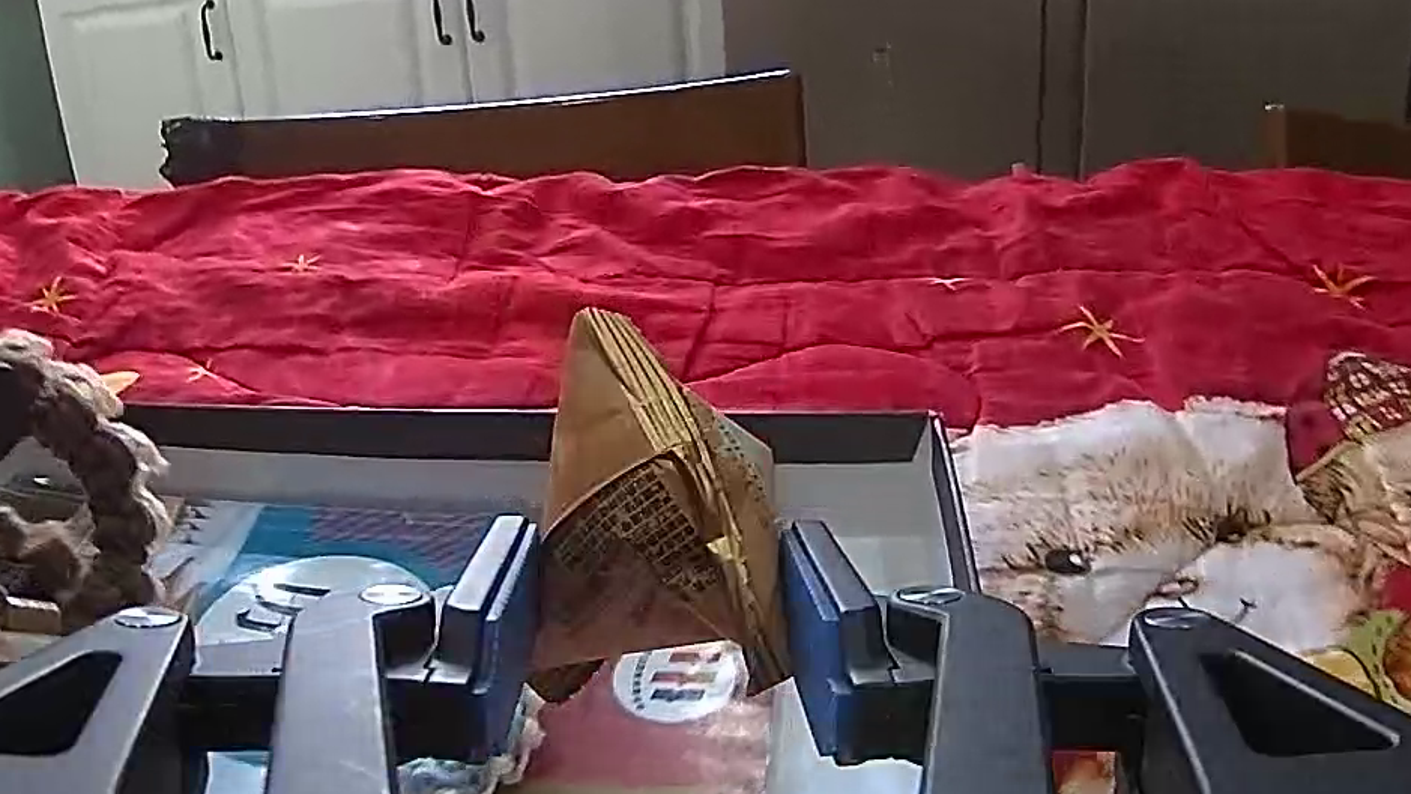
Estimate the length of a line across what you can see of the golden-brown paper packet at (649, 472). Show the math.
Actual size ≈ 4.0 cm
Edge pixels: (642, 337), (658, 646)
Size in the image = √((658 - 642)² + (646 - 337)²) = 309 px
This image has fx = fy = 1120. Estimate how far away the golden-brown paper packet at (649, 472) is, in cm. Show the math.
Depth = focal length × actual size / size in the image = 1120 × 4.0 / 309 = 14.5 cm
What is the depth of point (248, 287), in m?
0.48
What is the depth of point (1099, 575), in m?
0.28
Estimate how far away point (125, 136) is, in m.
1.98
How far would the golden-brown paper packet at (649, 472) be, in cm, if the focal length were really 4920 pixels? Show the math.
Depth = focal length × actual size / size in the image = 4920 × 4.0 / 309 = 63.7 cm
